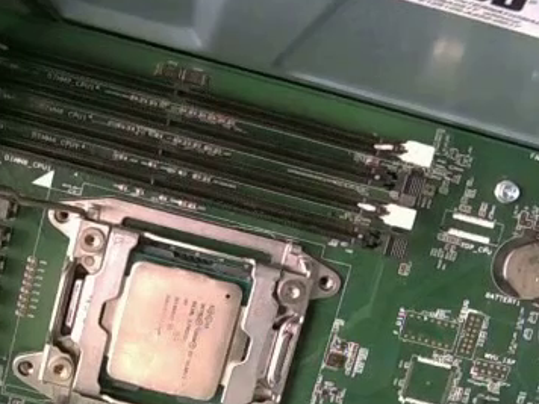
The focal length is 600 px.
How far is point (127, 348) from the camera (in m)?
0.202
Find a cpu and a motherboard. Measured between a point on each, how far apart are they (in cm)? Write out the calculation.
Cpu: at (179, 327), depth ~ 20.1 cm
Motherboard: at (420, 356), depth ~ 21.1 cm
Gap in the image plane ~ 8.6 cm
Depth gap = 21.1 - 20.1 = 1.0 cm
Total distance = sqrt(gap in the image plane**2 + depth gap**2) = sqrt(8.6**2 + 1.0**2) = 8.7 cm
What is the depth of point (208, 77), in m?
0.201
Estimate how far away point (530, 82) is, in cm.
13.2
